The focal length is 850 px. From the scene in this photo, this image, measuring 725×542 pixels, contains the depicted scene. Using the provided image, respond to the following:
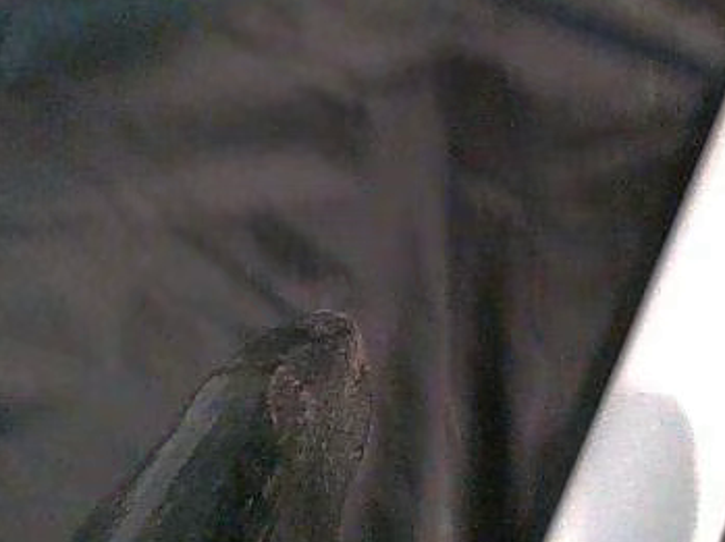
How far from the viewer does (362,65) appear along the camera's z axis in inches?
9.14

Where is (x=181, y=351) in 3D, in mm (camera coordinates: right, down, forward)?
(-41, 19, 205)

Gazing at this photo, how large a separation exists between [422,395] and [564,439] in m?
0.03

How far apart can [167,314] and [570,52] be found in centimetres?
12.2

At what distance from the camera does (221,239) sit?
21.7cm

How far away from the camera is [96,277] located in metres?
0.22

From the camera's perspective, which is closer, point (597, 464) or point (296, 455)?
point (296, 455)

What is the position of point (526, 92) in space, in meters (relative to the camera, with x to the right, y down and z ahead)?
(0.043, -0.046, 0.213)

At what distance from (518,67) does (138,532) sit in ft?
0.58

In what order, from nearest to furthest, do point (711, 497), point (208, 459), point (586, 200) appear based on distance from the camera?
point (208, 459) < point (711, 497) < point (586, 200)

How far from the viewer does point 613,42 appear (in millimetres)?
213

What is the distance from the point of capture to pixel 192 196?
226 mm

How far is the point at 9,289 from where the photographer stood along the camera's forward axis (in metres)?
0.23

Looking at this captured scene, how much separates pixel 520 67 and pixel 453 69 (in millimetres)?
18

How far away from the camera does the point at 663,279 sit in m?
0.17

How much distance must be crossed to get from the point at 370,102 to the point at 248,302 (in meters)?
0.06

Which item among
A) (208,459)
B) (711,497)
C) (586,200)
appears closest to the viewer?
(208,459)

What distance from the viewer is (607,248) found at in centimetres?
18.5

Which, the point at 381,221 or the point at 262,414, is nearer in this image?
the point at 262,414

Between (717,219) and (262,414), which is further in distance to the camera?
(717,219)

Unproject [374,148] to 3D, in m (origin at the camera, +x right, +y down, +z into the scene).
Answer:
(0.003, -0.031, 0.217)

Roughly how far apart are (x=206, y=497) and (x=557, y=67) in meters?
0.17

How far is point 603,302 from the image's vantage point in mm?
179
